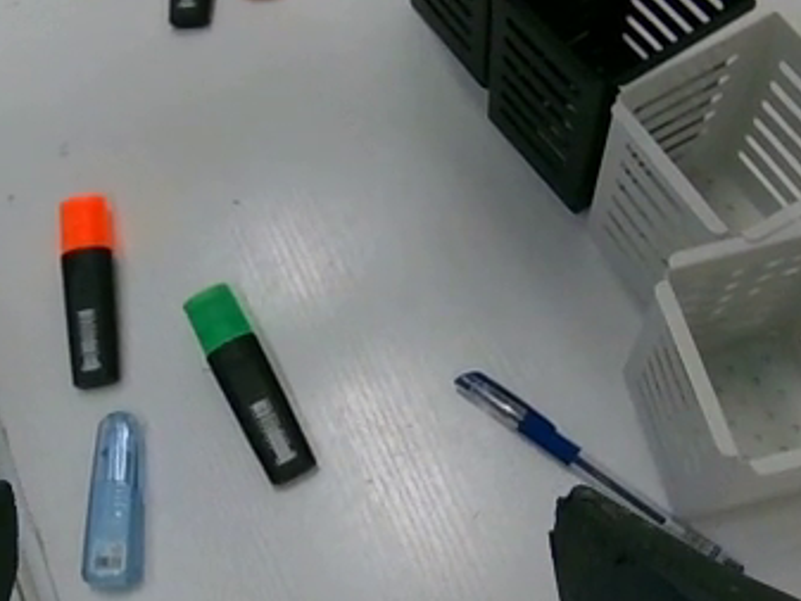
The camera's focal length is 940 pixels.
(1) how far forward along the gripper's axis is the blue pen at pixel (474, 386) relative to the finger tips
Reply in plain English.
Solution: The forward offset of the blue pen at pixel (474, 386) from the gripper's fingertips along the gripper's pointing direction is 20.1 centimetres.
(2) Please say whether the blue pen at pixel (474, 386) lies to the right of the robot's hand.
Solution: yes
